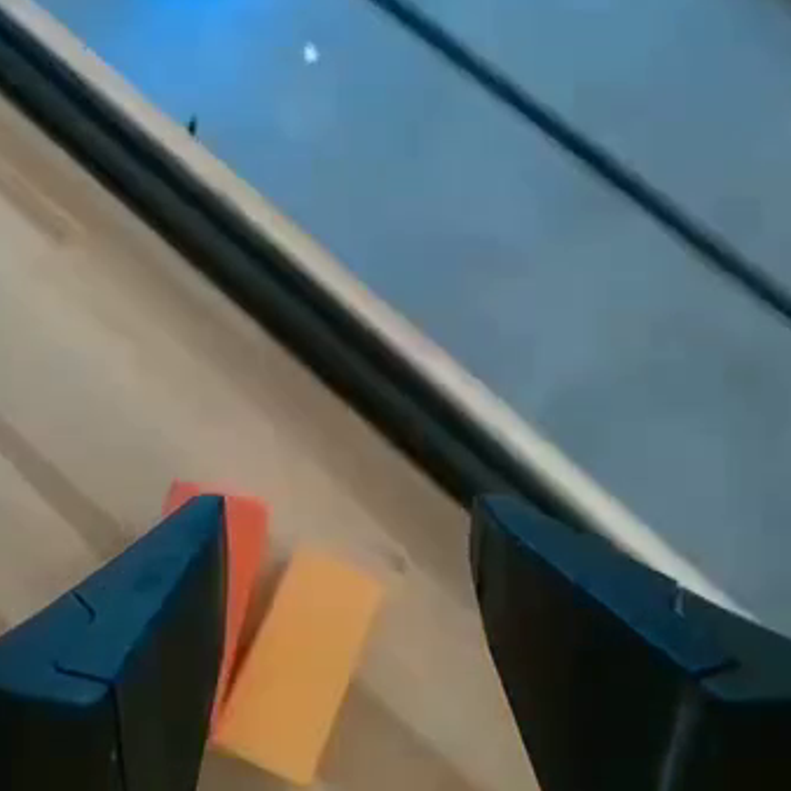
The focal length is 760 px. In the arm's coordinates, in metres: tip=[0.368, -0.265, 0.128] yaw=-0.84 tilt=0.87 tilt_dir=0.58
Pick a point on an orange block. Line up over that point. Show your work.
Orange block: at (298, 651)
Spot straight below the gripper: (252, 660)
Offset right in the picture: about 0.013 m
Offset up in the picture: about 0.003 m
Picture right, in the arm's axes = (cos(yaw), sin(yaw)) = (cos(-0.84), sin(-0.84)) = (0.667, -0.745)
Picture up, in the arm's axes = (-sin(yaw), cos(yaw)) = (0.745, 0.667)
Move = offset right * picture right + offset up * picture up = 0.013 * (0.667, -0.745) + 0.003 * (0.745, 0.667) = (0.011, -0.008) m
New position = tip + move = (0.368, -0.265) + (0.011, -0.008) = (0.379, -0.273) m
Length of the move = sqrt(0.011^2 + (-0.008)^2) = 0.014 m
Lined up before moving (within 0.02 m)? 0.014 < 0.02, so yes
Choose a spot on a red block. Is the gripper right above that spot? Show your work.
Red block: at (246, 541)
Spot straight below the gripper: (252, 660)
Offset right in the picture: about -0.004 m
Offset up in the picture: about 0.030 m
Picture right, in the arm's axes = (cos(yaw), sin(yaw)) = (cos(-0.84), sin(-0.84)) = (0.667, -0.745)
Picture up, in the arm's axes = (-sin(yaw), cos(yaw)) = (0.745, 0.667)
Move = offset right * picture right + offset up * picture up = -0.004 * (0.667, -0.745) + 0.030 * (0.745, 0.667) = (0.020, 0.023) m
New position = tip + move = (0.368, -0.265) + (0.020, 0.023) = (0.388, -0.242) m
Length of the move = sqrt(0.020^2 + 0.023^2) = 0.030 m
Lined up (within 0.02 m)? 0.030 >= 0.02, so no
